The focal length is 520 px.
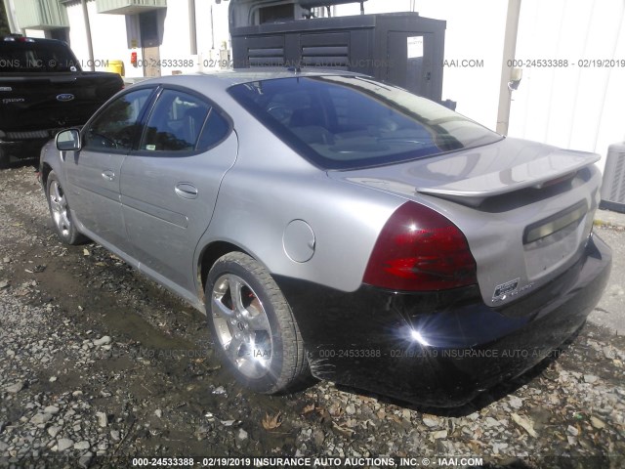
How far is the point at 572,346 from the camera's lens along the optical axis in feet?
9.94

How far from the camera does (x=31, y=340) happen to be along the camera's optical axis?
313cm

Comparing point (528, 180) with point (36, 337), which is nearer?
point (528, 180)

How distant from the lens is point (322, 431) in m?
2.38

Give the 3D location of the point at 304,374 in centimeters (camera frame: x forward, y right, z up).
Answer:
(240, -4, -65)

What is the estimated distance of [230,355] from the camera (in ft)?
8.87

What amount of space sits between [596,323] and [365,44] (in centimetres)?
316

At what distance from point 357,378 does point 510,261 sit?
30.4 inches

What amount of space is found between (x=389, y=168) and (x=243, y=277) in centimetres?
82

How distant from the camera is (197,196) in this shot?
8.57 ft

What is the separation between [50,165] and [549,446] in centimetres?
424

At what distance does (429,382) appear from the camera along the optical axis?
197cm

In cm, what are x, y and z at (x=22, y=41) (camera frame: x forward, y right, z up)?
(810, -453, 301)

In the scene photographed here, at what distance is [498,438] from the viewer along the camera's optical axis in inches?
91.7

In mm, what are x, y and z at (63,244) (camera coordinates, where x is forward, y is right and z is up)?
(4762, -2283, -94)

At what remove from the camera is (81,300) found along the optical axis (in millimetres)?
3656

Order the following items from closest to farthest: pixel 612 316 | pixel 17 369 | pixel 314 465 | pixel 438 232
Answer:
pixel 438 232
pixel 314 465
pixel 17 369
pixel 612 316

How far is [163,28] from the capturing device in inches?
524

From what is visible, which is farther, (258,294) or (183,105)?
(183,105)

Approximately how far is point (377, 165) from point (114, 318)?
212cm

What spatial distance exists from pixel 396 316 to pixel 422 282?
158 millimetres

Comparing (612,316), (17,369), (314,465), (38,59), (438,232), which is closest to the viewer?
(438,232)

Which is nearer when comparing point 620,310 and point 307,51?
point 620,310
